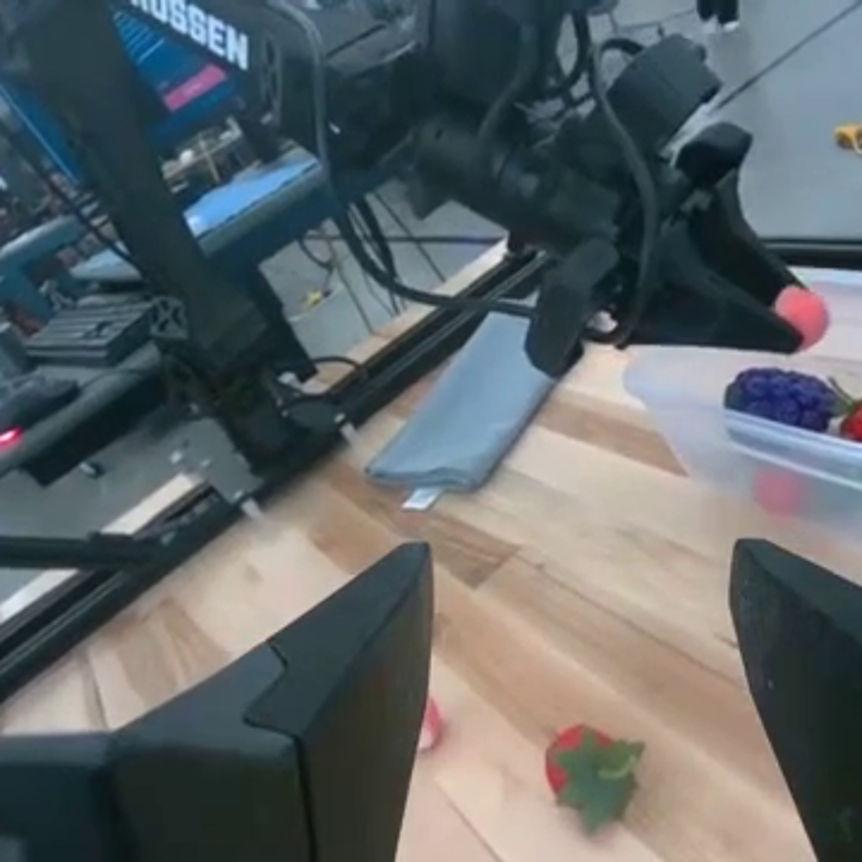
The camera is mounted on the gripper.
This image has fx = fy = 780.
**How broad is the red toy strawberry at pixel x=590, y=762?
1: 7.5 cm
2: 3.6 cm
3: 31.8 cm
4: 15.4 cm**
2

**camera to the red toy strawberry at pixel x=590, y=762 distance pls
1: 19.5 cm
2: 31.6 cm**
2

